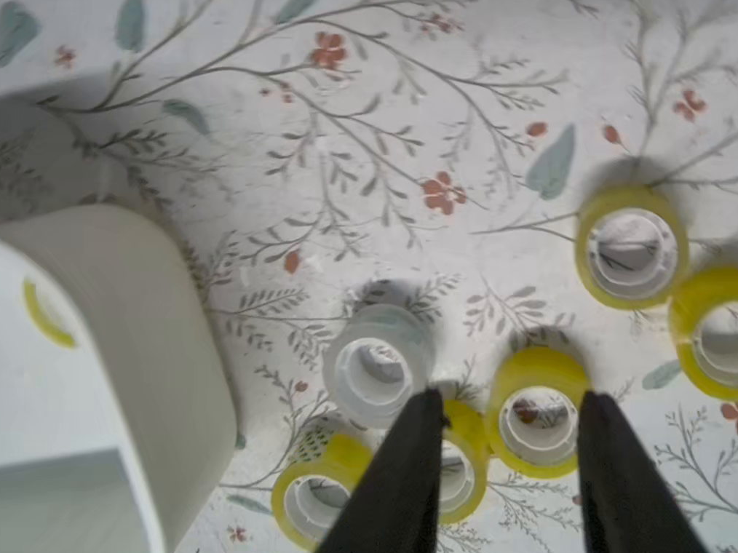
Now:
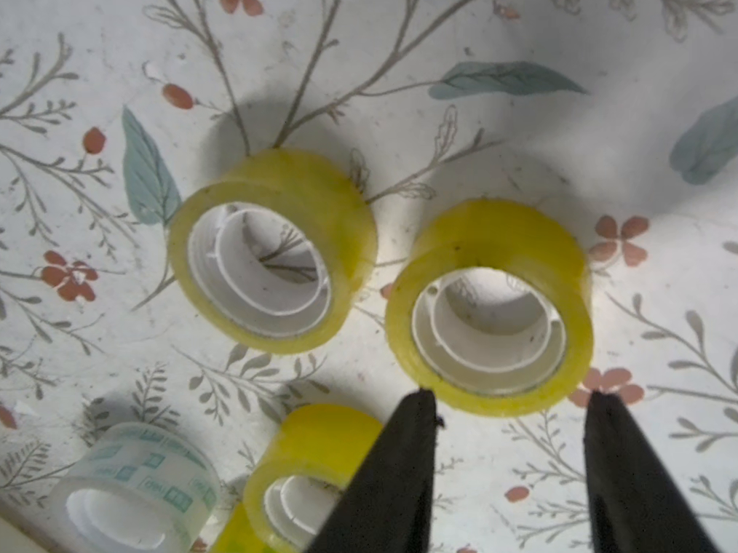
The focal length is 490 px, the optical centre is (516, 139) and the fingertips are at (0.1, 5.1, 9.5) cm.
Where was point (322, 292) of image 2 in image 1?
[654, 280]
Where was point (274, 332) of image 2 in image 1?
[610, 291]
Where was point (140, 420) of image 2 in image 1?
[406, 308]
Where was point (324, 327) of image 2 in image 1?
[646, 300]
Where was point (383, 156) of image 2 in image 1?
[706, 221]
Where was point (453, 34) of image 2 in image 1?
out of view
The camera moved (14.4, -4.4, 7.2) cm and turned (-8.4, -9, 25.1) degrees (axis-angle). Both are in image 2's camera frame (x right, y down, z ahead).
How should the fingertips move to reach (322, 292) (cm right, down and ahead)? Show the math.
In image 1: (654, 280)
Lens distortion: small
Without the rotation = (654, 280) rotated by (8.4, 9, -25.1) degrees = (770, 122)
Disparity in x = 770 − 322 = 448 px
Pixels from centre = 770 − 516 = 254 px
Depth = (focal length × move right − pixels from centre × move ahead) / disparity = (490 × 14.4 − 254 × 7.2) / 448 = (7056 − 1828.8) / 448 = 5227.2 / 448 = 11.7 cm
Right of the camera ≈ -4.6 cm
Down from the camera ≈ 3.4 cm
Offset = (right, down, depth) − fingertips = (-4.6, 3.4, 11.7) − (0.1, 5.1, 9.5) = (-4.7, -1.7, 2.2) cm
Between the fingers? no
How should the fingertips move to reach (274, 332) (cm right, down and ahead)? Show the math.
In image 1: (610, 291)
Lens distortion: small
Without the rotation = (610, 291) rotated by (8.4, 9, -25.1) degrees = (729, 151)
Disparity in x = 729 − 274 = 455 px
Pixels from centre = 729 − 516 = 213 px
Depth = (focal length × move right − pixels from centre × move ahead) / disparity = (490 × 14.4 − 213 × 7.2) / 455 = (7056 − 1533.6) / 455 = 5522.4 / 455 = 12.1 cm
Right of the camera ≈ -6.0 cm
Down from the camera ≈ 4.5 cm
Offset = (right, down, depth) − fingertips = (-6.0, 4.5, 12.1) − (0.1, 5.1, 9.5) = (-6.1, -0.6, 2.6) cm
Between the fingers? no
